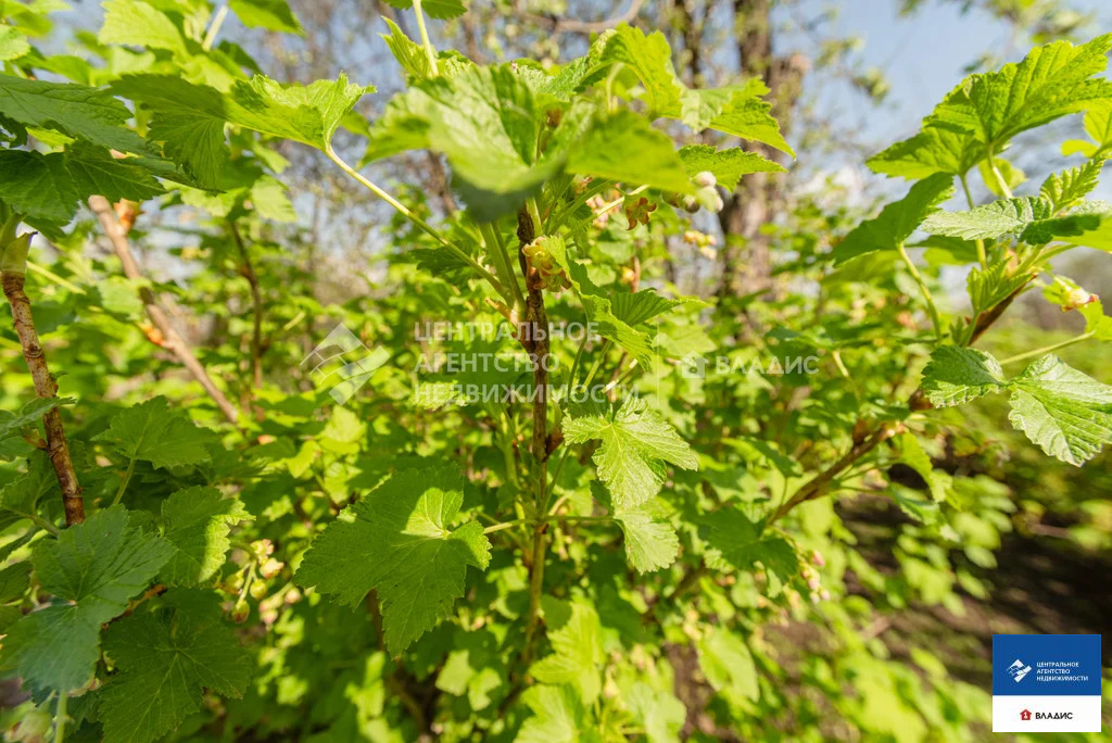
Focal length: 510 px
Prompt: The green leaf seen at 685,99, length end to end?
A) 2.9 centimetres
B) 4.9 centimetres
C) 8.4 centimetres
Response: C)

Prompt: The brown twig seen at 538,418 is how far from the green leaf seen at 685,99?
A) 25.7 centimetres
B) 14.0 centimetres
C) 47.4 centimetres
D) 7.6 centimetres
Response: B)

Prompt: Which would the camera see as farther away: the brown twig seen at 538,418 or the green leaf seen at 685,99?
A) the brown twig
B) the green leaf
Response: A)

